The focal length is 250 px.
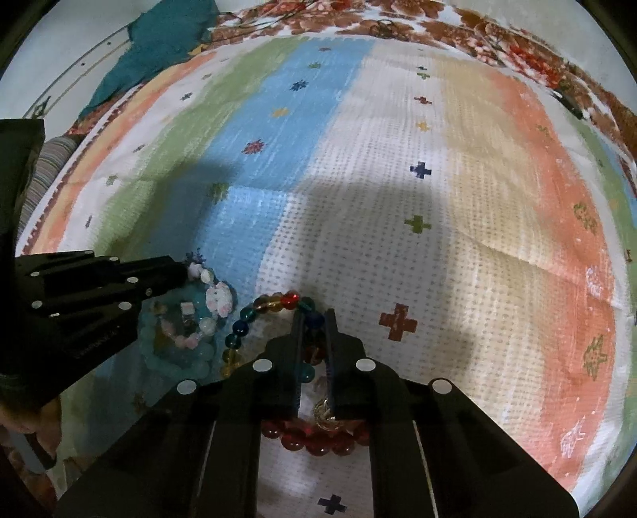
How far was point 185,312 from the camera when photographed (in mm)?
136

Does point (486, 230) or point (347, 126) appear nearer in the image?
point (486, 230)

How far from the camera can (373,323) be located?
123 millimetres

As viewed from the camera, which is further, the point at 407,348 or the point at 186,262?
the point at 186,262

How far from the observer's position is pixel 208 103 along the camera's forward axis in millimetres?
247

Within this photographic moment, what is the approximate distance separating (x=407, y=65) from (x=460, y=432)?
378 mm

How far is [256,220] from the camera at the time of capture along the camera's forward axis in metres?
0.16

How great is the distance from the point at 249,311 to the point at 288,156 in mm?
122

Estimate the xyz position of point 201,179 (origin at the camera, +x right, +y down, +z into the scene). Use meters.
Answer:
(-0.100, -0.069, 0.186)

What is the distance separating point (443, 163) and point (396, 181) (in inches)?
1.85

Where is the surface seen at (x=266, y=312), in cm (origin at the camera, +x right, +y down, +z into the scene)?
(-2.9, 2.9, 13.3)

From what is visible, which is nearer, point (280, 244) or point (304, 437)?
point (304, 437)

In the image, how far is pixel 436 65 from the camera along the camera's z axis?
24.3 cm

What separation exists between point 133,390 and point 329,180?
21.2 cm

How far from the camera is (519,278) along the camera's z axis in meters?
0.12

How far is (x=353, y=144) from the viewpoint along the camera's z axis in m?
0.18

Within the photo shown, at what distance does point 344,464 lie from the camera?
0.10m

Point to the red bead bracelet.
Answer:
(293, 438)
